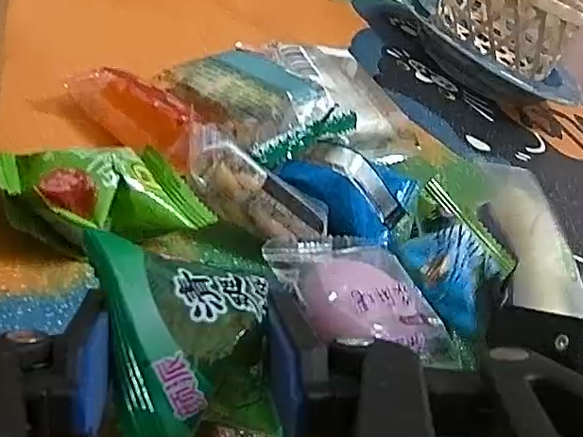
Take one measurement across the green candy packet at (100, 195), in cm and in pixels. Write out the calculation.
Physical size ≈ 5.8 cm
Opposite edges: (5, 201), (192, 191)
Size in pixels = sqrt((192 - 5)^2 + (201 - 191)^2) = 187 px
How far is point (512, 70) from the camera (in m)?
0.45
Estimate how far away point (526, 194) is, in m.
0.28
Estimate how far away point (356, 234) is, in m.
0.25
